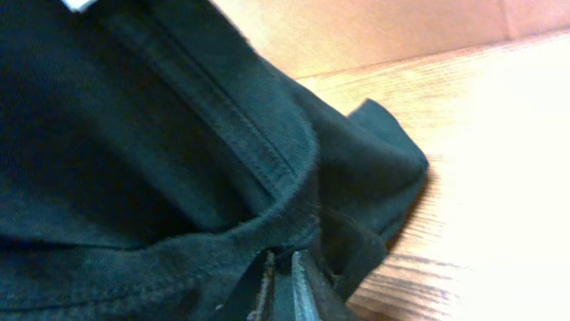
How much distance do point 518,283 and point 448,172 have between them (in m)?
0.107

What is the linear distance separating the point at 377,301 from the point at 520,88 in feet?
0.809

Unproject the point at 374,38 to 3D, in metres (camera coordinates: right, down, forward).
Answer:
(0.128, -0.168, 0.401)

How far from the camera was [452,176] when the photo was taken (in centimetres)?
26.6

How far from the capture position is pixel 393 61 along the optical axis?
1.389 feet

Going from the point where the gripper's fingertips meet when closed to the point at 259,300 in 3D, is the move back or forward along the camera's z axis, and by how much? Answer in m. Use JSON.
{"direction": "back", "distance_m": 0.032}

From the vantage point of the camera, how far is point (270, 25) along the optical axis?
0.470 meters

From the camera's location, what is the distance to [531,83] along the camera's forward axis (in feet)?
0.910

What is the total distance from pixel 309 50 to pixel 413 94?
0.639 feet

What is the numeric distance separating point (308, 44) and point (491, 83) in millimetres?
266

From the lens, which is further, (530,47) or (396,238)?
(530,47)

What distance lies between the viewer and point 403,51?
0.398 m

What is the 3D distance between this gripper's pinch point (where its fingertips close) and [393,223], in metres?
0.193

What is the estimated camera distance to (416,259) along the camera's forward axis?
241 millimetres

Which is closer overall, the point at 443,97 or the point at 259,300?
the point at 259,300

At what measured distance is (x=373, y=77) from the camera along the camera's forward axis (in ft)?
1.426

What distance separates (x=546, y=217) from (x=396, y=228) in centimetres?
10.5

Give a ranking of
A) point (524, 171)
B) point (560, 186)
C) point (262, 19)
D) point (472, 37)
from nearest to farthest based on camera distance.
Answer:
1. point (560, 186)
2. point (524, 171)
3. point (472, 37)
4. point (262, 19)

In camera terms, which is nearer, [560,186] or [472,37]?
[560,186]

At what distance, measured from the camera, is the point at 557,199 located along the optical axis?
209mm

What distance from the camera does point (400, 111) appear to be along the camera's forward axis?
1.173ft

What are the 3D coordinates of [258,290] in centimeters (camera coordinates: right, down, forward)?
(-0.5, 3.0, 6.7)

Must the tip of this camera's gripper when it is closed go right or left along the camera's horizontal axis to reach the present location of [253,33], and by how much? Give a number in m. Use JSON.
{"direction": "left", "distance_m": 0.051}

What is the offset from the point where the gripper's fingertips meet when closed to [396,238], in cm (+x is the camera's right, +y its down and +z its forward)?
(10.4, 3.7, 16.7)

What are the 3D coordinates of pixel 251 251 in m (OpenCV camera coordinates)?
(-0.011, 0.033, 0.102)

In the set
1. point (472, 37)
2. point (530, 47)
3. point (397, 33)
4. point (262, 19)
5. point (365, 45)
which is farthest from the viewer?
point (262, 19)

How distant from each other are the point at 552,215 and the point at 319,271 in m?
0.226
